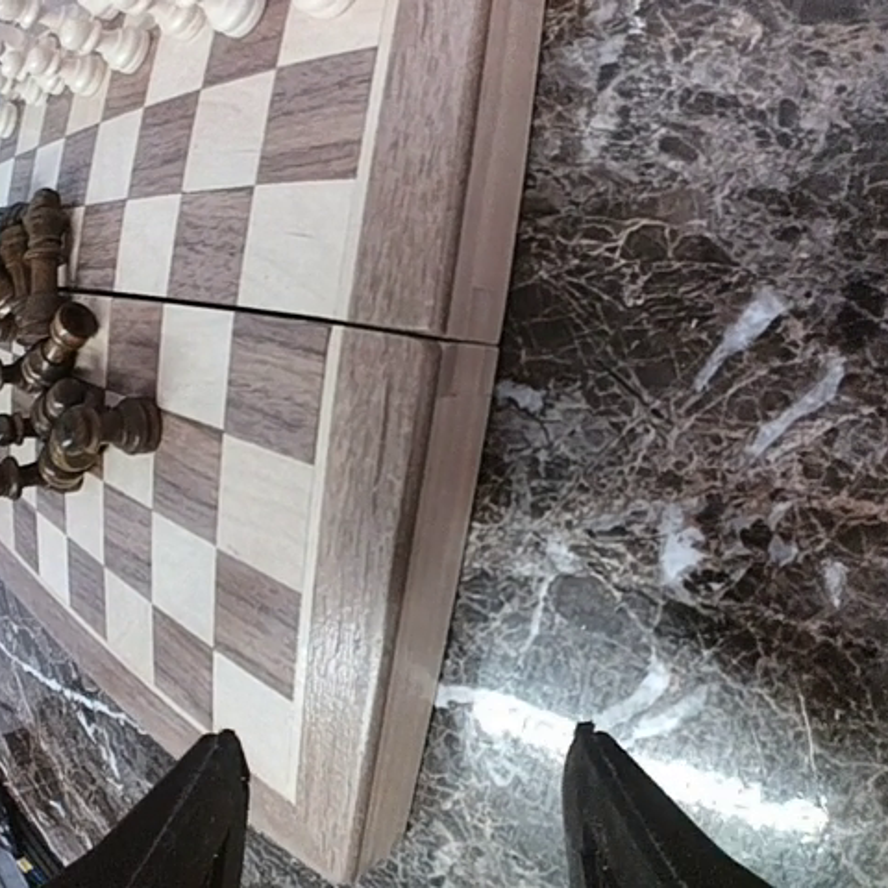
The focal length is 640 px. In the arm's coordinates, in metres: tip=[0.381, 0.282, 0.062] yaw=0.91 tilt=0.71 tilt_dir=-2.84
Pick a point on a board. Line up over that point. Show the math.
Board: pixel (291, 195)
Spot straight below the gripper: (531, 669)
Offset right in the picture ≈ -0.045 m
Offset up in the picture ≈ 0.103 m
Picture right, in the arm's axes = (cos(yaw), sin(yaw)) = (cos(0.91), sin(0.91)) = (0.614, 0.790)
Picture up, in the arm's axes = (-sin(yaw), cos(yaw)) = (-0.790, 0.614)
Move = offset right × picture right + offset up × picture up = -0.045 × (0.614, 0.790) + 0.103 × (-0.790, 0.614) = (-0.109, 0.028) m
Goal = tip + move = (0.381, 0.282) + (-0.109, 0.028) = (0.272, 0.310) m
Length of the move = √((-0.109)² + 0.028²) = 0.113 m
Lined up already (within 0.02 m)? 0.113 ≥ 0.02, so no
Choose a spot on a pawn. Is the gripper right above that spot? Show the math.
Pawn: pixel (6, 480)
Spot straight below the gripper: (531, 669)
Offset right in the picture ≈ -0.183 m
Offset up in the picture ≈ 0.033 m
Picture right, in the arm's axes = (cos(yaw), sin(yaw)) = (cos(0.91), sin(0.91)) = (0.614, 0.790)
Picture up, in the arm's axes = (-sin(yaw), cos(yaw)) = (-0.790, 0.614)
Move = offset right × picture right + offset up × picture up = -0.183 × (0.614, 0.790) + 0.033 × (-0.790, 0.614) = (-0.138, -0.124) m
Goal = tip + move = (0.381, 0.282) + (-0.138, -0.124) = (0.243, 0.158) m
Length of the move = √((-0.138)² + (-0.124)²) = 0.186 m
Lined up (within 0.02 m)? 0.186 ≥ 0.02, so no
